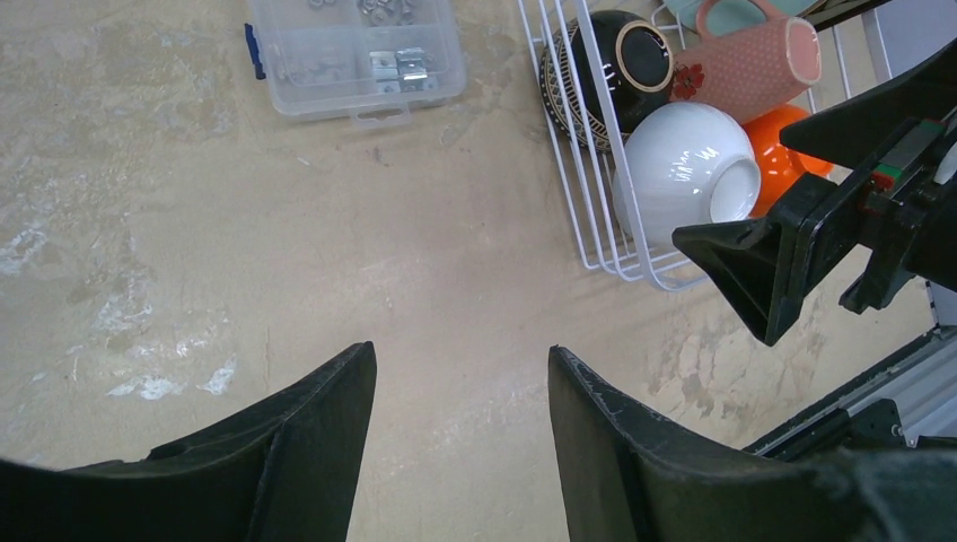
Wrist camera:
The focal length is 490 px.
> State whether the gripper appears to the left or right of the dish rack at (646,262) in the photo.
left
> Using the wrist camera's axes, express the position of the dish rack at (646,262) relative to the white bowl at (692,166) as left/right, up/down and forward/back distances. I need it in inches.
left 1.3 / down 2.7 / back 0.1
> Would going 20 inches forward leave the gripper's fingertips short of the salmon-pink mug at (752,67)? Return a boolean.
false
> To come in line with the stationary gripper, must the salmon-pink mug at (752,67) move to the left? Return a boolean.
true
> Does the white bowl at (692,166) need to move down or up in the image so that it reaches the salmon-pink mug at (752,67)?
up
